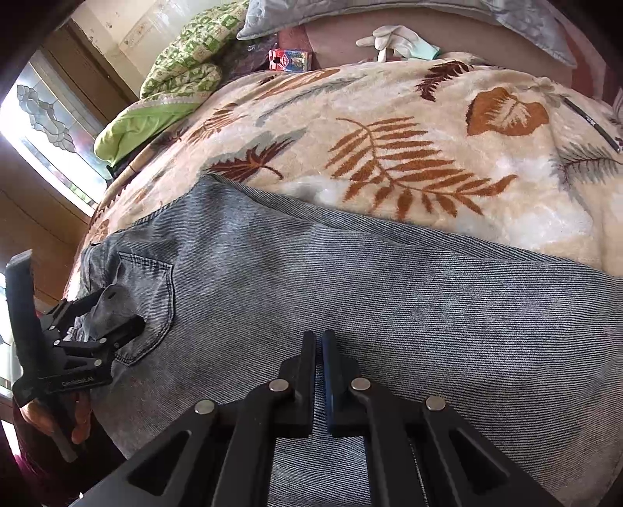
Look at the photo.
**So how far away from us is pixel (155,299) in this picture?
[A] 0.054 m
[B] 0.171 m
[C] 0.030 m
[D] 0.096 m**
[B]

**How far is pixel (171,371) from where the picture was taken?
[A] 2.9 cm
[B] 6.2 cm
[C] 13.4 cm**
[C]

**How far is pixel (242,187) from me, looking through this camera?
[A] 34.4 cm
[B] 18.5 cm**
[B]

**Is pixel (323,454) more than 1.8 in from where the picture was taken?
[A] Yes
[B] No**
[A]

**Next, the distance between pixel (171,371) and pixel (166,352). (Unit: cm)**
1.7 cm

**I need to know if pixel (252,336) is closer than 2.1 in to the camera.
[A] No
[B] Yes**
[A]

